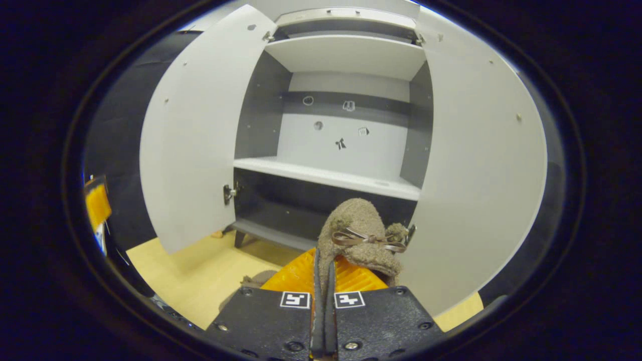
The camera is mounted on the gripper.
What's the z-distance of the surface at <190, 215> from the camera? Reply in plain English. The range from the camera to the surface at <190, 215> is 26.5 cm.
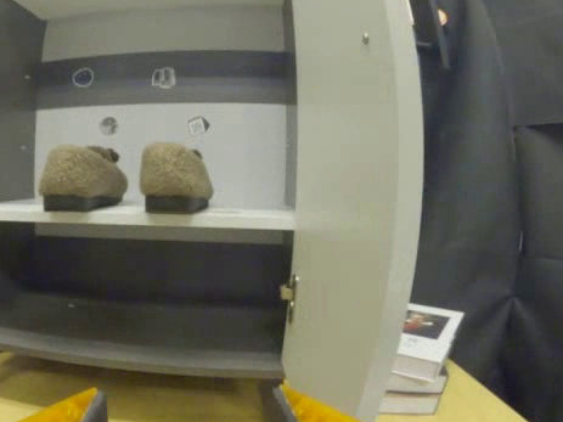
What's the z-distance of the surface at <500, 147> from the camera? Reply in plain English. The range from the camera to the surface at <500, 147> is 102.2 cm.
